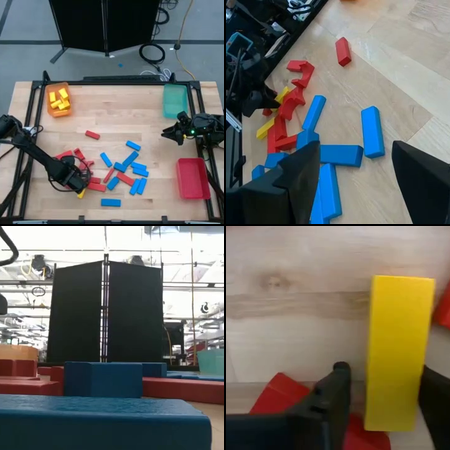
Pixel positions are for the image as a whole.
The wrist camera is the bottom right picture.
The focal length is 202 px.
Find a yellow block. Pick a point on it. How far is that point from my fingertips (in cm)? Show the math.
Where the fingertips would meet: pixel (384, 375), depth: about 11.0 cm
Yellow block: pixel (398, 350), depth: about 8.3 cm
Ahead = object depth - fingertip depth = 8.3 - 11.0 = -2.7 cm
Right of the fingertips: about 0.3 cm
Down from the fingertips: about -1.5 cm
Distance = sqrt(ahead^2 + right^2 + down^2) = sqrt((-2.7)^2 + 0.3^2 + (-1.5)^2) = 3.1 cm
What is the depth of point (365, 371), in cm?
9.7
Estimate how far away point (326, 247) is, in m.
0.080
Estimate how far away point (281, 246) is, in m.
0.081
